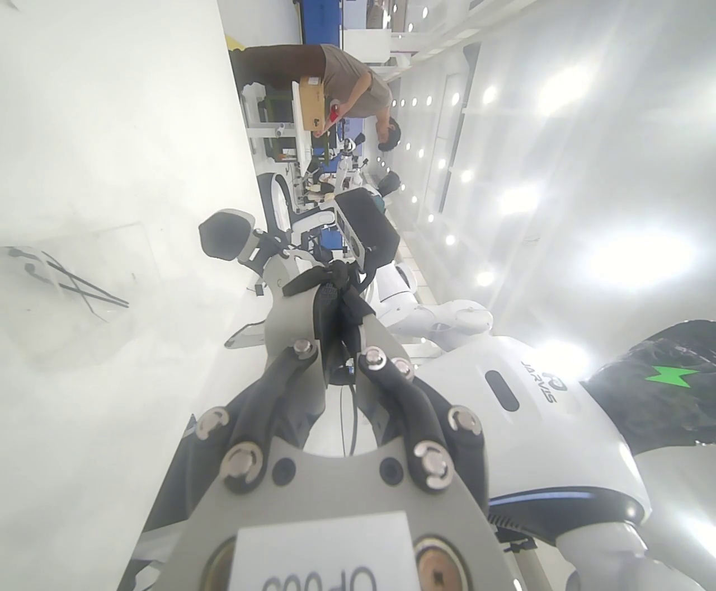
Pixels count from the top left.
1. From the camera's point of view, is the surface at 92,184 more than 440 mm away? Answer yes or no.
No
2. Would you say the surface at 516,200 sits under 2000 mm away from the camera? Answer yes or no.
No
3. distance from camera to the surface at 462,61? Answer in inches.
The surface at 462,61 sits about 197.9 in away.
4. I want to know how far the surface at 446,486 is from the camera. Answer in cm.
About 5.6 cm.
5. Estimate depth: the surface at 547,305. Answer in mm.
That's 4038 mm.
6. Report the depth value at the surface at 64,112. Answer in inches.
It's 8.2 in away.
